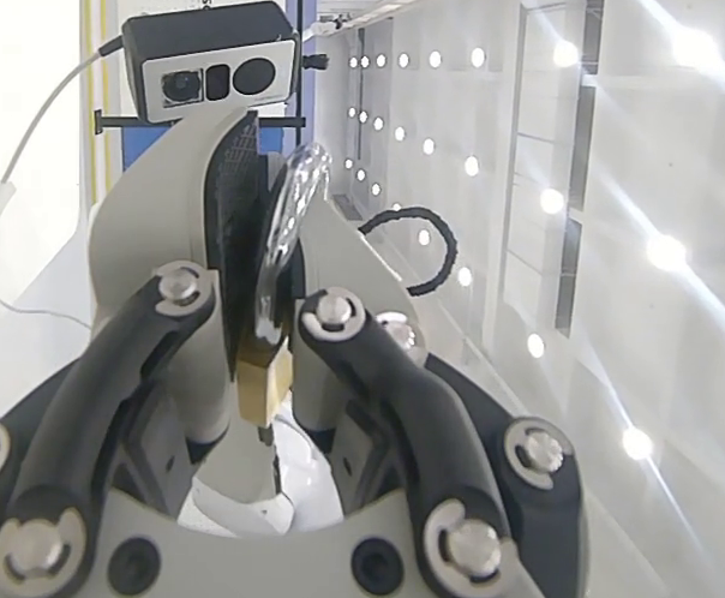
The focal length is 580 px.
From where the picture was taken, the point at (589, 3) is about 196 in away.
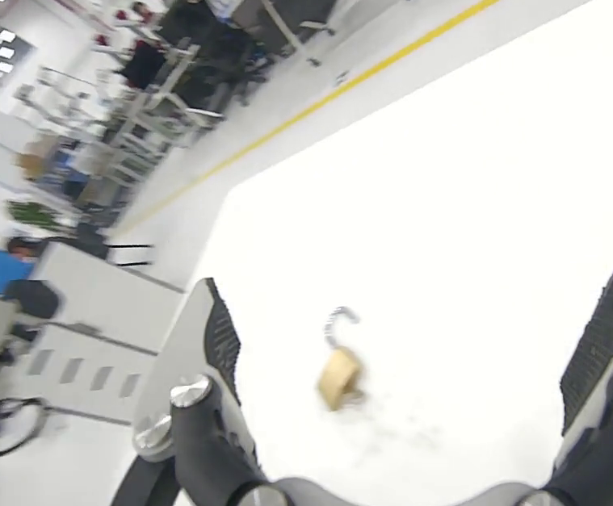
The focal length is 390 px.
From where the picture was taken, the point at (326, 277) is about 17 in away.
